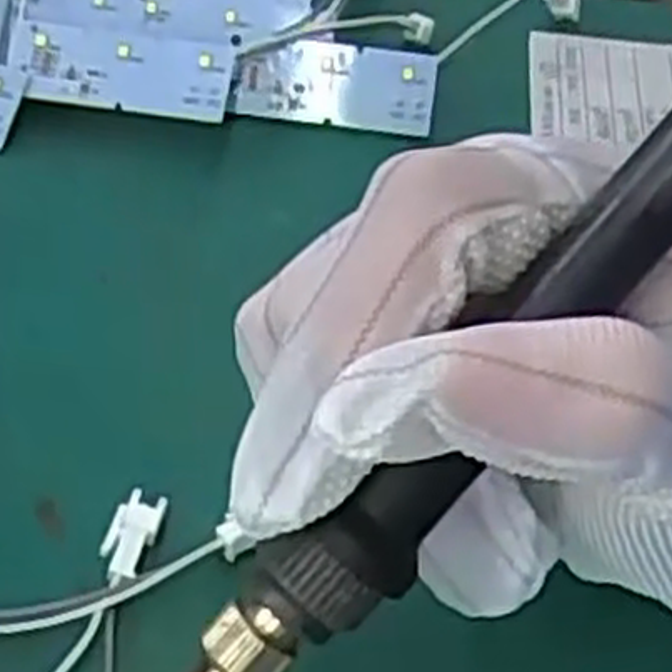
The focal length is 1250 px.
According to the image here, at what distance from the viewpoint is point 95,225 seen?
340 millimetres

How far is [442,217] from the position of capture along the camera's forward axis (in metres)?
0.178

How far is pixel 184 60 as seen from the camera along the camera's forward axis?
0.356 meters

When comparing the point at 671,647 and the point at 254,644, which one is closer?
the point at 254,644

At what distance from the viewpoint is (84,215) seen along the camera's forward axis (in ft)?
1.125

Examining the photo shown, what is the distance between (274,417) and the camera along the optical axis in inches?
6.95

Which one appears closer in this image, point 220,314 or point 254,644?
point 254,644

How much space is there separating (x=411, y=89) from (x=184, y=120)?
68 mm

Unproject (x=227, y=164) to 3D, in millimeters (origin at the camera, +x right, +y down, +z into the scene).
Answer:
(-31, -49, 354)

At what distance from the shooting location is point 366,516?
180 millimetres

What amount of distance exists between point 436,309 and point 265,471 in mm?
33

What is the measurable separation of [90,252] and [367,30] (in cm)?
10.9

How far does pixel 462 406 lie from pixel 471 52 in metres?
0.238

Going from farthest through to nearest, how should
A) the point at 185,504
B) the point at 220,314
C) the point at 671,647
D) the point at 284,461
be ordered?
the point at 220,314
the point at 185,504
the point at 671,647
the point at 284,461

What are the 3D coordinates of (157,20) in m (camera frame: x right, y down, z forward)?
(-0.054, -0.095, 0.371)

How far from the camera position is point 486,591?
21.0cm

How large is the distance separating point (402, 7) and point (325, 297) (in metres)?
0.238

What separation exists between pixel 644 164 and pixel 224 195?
18.2cm

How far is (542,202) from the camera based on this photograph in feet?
0.609

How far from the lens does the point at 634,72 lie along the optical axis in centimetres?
40.2

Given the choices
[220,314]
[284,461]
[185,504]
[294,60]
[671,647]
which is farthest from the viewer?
[294,60]

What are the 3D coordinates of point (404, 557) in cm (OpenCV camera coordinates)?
(1.0, 3.2, 18.6)

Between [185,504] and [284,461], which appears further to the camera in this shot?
[185,504]
